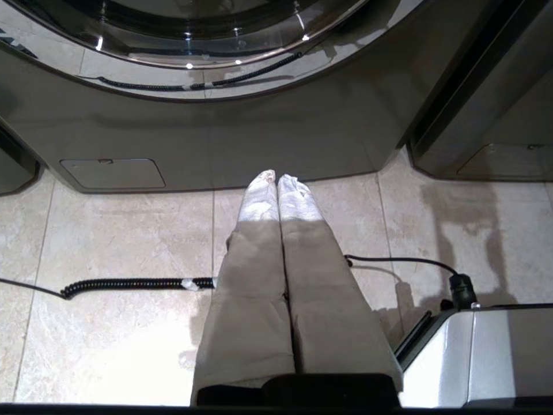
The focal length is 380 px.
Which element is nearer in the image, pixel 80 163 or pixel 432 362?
pixel 432 362

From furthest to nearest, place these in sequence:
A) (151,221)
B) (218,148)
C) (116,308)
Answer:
1. (151,221)
2. (116,308)
3. (218,148)

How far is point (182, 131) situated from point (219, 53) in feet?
0.528

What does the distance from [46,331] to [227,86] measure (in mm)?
542

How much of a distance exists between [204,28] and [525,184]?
0.712 metres

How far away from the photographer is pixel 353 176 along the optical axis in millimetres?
787

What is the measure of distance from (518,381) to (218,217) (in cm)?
51.6

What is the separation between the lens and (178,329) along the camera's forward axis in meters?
0.655

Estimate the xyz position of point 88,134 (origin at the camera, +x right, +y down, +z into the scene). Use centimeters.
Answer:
(-27.7, -10.9, 53.5)

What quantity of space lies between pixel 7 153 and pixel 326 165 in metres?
0.579

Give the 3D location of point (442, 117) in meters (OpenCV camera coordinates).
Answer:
(0.277, -0.151, 0.665)

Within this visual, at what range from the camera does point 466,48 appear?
51.5 cm

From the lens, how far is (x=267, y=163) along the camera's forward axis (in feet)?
2.216

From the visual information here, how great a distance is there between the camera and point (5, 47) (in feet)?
1.226

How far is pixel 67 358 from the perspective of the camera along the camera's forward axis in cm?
62.5

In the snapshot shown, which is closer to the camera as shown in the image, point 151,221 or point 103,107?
point 103,107

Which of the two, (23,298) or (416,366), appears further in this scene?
(23,298)

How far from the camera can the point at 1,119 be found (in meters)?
0.490

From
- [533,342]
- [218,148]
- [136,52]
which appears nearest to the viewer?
[136,52]

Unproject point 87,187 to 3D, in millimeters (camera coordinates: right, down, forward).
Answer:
(-364, -39, 696)

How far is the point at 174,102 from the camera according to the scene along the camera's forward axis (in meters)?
0.489

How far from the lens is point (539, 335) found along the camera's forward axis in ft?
1.437

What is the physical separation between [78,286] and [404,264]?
1.974ft
